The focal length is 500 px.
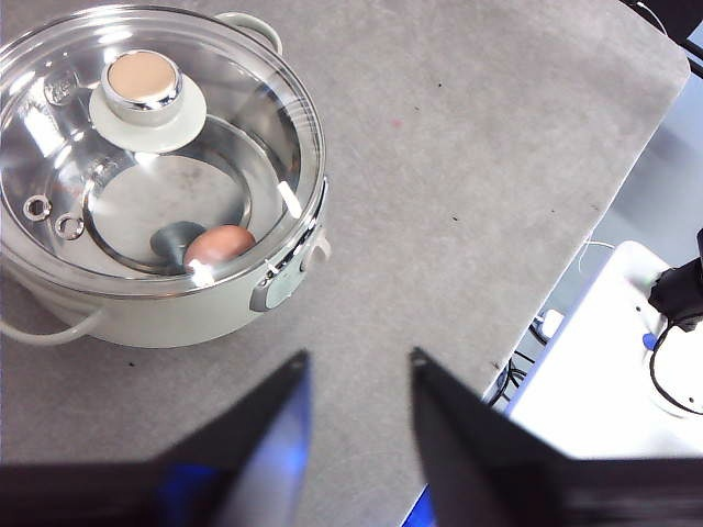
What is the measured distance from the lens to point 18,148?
345mm

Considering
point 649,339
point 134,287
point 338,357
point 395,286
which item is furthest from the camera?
point 649,339

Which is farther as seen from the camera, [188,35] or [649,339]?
[649,339]

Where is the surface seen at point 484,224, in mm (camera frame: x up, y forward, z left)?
(44, 550, -138)

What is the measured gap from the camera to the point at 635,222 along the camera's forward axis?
1.542 metres

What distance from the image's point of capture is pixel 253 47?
0.404 metres

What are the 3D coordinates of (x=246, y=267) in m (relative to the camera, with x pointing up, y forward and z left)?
(-0.002, 0.328, 0.074)

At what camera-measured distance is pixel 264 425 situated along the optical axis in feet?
0.330

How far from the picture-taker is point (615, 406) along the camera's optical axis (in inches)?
19.81

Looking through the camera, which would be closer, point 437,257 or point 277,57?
point 277,57

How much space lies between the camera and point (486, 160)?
23.01 inches

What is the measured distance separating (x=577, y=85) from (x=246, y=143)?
0.463 metres

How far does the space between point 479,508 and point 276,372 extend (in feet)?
0.166

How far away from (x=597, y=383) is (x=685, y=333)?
0.136 meters

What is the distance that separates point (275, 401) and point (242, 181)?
0.387m

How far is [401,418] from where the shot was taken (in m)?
0.448

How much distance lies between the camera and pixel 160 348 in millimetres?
393
